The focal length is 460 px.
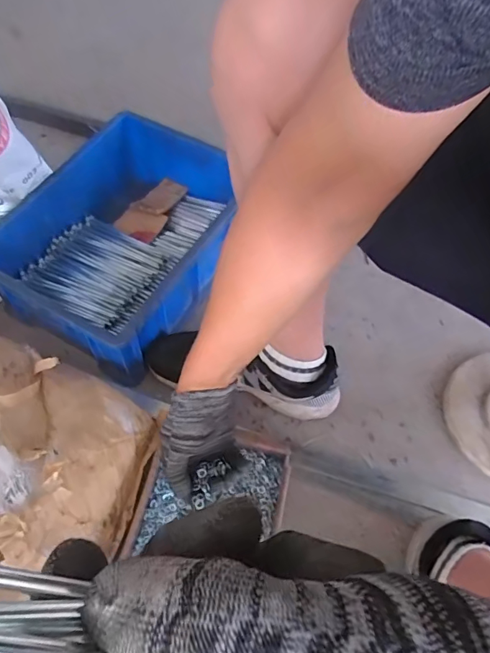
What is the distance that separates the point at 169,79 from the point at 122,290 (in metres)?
1.00

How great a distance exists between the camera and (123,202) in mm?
894

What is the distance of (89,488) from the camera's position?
550mm

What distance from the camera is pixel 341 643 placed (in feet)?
0.26

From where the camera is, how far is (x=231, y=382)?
49.6cm

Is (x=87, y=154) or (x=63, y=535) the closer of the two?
(x=63, y=535)

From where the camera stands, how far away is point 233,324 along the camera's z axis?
41.6cm

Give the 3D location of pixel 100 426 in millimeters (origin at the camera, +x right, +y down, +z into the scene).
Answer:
(-195, 133, 589)

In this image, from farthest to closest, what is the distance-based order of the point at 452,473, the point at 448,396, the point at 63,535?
1. the point at 448,396
2. the point at 452,473
3. the point at 63,535

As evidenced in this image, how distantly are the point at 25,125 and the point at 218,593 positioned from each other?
1.15m

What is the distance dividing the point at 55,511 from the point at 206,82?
1461 mm

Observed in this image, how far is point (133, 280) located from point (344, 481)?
1.491 ft

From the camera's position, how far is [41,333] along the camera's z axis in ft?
2.68

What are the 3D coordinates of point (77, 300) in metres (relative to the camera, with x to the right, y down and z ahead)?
(-0.279, -0.043, 0.740)

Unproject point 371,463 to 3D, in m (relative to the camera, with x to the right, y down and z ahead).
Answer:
(0.180, 0.201, 0.679)

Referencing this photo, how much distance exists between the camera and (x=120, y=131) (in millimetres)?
813

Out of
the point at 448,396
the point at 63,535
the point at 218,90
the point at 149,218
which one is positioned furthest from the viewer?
the point at 149,218

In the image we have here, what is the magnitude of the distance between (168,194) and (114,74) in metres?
0.71

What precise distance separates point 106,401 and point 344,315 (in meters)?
0.42

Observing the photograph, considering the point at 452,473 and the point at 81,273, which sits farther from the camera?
the point at 81,273

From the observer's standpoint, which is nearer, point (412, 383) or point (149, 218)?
point (412, 383)

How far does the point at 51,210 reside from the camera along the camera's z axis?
2.566 ft

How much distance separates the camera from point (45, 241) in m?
0.79
